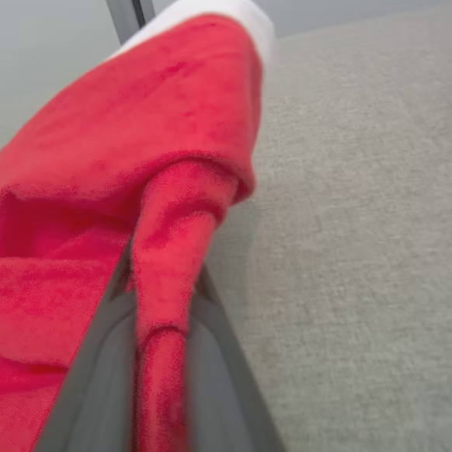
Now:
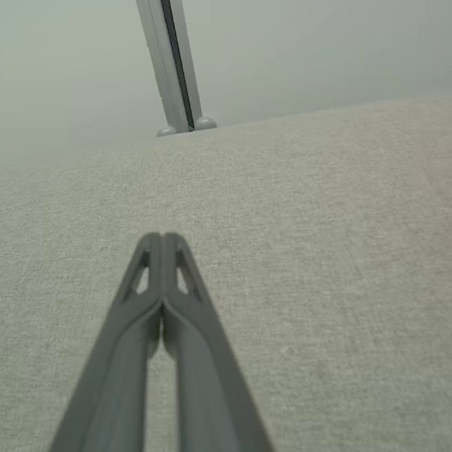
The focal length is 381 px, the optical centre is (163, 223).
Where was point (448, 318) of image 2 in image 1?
[426, 276]
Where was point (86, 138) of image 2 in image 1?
[37, 84]
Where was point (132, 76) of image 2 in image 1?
[81, 8]
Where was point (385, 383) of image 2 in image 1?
[345, 364]
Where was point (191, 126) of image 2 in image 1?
hidden
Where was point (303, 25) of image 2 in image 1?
out of view
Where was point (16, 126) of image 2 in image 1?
out of view
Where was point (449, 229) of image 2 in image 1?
[429, 165]
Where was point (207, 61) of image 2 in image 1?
out of view
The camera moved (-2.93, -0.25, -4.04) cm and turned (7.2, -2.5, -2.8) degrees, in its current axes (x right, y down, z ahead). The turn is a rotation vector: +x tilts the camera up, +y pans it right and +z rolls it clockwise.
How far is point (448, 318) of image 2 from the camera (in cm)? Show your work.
Match in image 1: (426, 276)
Lens distortion: too large to triangulate
Estimated depth ≈ 16.5 cm
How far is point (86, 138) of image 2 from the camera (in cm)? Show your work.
Match in image 1: (37, 84)
Lens distortion: small
Corrected for the turn = (37, 84) rotated by (-7.2, 2.5, 2.8) degrees = (65, 132)
Shift in x = 65 - 86 = -21 px
Pixels from centre = 65 - 163 = -98 px
Depth = (focal length * move right - pixels from centre * move ahead) / shift = (381 * (-2.93) - (-98) * (-4.04)) / (-21) = (-1116.33 - 395.92) / (-21) = -1512.25 / (-21) = 72.0 cm
